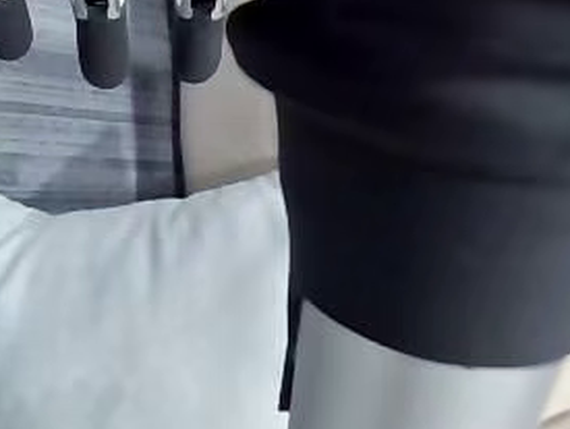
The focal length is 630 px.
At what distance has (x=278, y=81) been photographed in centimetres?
6.6

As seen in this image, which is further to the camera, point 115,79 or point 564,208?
point 115,79

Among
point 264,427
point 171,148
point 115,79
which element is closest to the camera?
point 115,79

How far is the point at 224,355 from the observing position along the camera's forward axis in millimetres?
477

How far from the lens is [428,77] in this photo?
0.057 metres

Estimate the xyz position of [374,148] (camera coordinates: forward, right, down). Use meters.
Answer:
(0.062, 0.009, -0.007)

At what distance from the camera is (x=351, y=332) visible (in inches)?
2.95

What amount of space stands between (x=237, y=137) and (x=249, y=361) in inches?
12.63

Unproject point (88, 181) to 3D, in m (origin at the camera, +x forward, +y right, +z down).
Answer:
(0.648, -0.210, -0.035)

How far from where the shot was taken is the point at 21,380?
0.557 metres

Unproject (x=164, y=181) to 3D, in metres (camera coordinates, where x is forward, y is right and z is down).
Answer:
(0.714, -0.140, -0.039)

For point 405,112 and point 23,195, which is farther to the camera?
point 23,195

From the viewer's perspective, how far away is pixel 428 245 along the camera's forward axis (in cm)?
6.4

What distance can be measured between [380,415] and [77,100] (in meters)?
0.632

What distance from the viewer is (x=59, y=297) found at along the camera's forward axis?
553 millimetres

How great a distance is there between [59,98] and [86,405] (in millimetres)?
307

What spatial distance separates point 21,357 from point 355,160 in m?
0.572

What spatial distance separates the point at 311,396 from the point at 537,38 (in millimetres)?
50

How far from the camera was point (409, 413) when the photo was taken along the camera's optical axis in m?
0.074

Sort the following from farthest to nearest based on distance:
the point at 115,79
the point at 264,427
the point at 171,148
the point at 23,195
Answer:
the point at 171,148 > the point at 23,195 > the point at 264,427 > the point at 115,79

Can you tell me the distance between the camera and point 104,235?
1.817 ft
